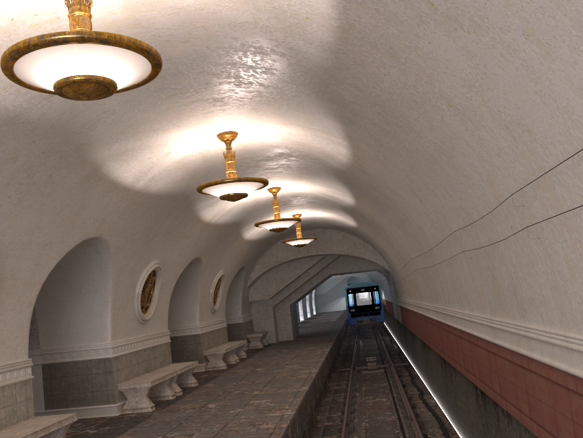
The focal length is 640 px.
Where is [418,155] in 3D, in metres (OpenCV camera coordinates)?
(1.24, -0.62, 6.36)

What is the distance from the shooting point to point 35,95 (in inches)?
229

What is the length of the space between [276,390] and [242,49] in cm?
742

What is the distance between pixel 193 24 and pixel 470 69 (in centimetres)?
256

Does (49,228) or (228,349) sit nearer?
(49,228)

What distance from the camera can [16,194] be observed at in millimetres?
6881

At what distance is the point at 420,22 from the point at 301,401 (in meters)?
7.64

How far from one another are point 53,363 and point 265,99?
21.0 feet

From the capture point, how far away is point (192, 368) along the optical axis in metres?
13.5

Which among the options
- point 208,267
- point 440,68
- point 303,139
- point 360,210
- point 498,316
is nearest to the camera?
point 440,68

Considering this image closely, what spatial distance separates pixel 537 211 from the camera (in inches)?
162

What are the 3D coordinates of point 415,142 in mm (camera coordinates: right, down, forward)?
(1162, -711, 6079)

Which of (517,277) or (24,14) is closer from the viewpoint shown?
(24,14)

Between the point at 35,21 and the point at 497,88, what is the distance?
11.2 feet

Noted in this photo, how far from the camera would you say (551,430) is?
16.0 ft

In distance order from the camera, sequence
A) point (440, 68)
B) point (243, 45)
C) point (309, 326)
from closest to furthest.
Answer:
point (440, 68), point (243, 45), point (309, 326)

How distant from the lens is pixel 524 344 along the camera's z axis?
5354mm

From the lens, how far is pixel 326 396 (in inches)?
663

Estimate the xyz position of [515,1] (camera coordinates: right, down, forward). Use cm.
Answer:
(95, -92, 279)

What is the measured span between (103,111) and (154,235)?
16.6 ft

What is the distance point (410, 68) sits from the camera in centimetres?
449

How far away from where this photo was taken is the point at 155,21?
5.25 meters

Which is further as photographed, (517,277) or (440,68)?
(517,277)
